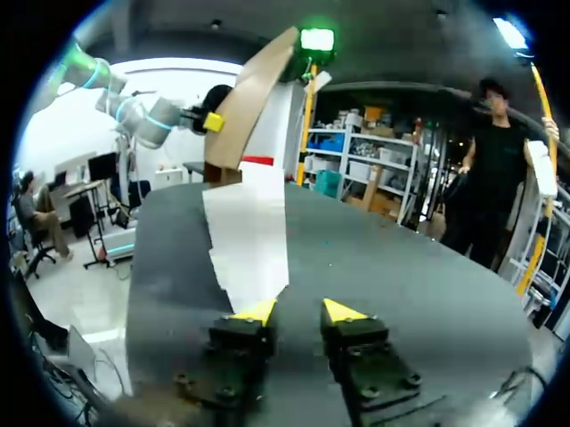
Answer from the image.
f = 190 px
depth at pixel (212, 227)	0.13 m
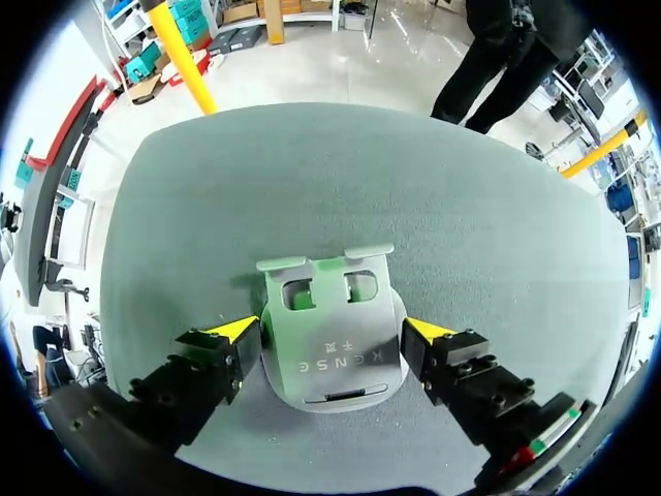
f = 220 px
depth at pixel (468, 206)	0.13 m
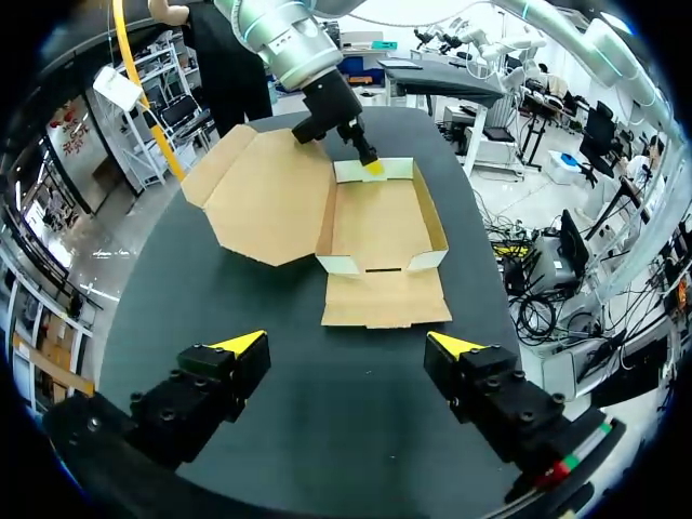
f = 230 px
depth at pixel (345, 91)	0.25 m
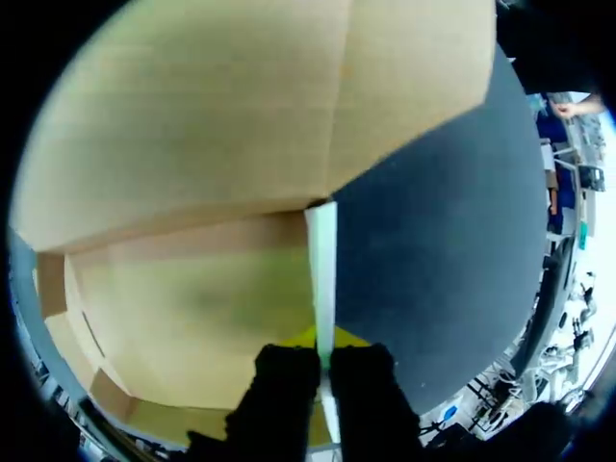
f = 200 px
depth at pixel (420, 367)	0.14 m
